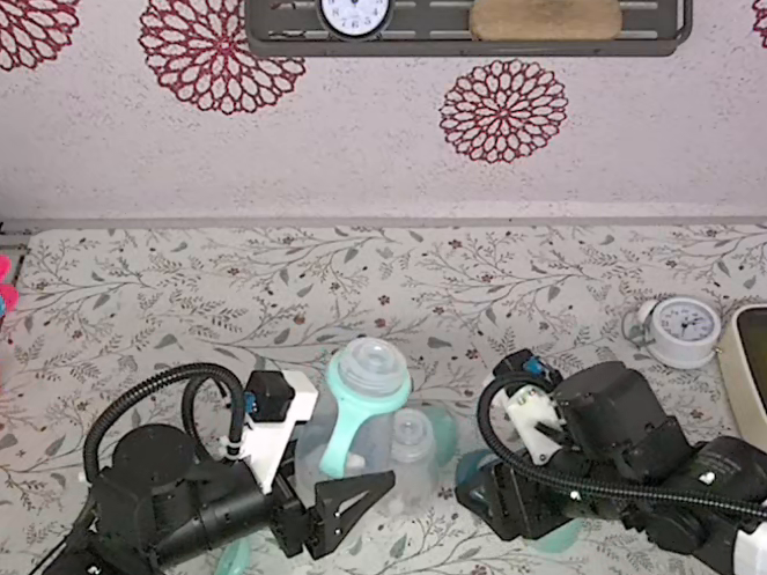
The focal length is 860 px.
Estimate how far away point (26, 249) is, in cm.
122.5
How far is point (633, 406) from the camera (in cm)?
60.9
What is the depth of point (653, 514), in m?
0.581
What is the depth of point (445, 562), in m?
0.920
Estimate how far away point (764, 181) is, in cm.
123.8
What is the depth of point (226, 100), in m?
1.124
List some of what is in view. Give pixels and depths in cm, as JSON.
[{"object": "wooden brush", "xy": [494, 15], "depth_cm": 92.2}]
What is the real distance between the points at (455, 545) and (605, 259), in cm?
49.0
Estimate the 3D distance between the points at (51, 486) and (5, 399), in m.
0.147
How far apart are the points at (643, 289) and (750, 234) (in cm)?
20.7
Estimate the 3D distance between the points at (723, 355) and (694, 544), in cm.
57.1
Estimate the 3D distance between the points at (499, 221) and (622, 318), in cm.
25.0
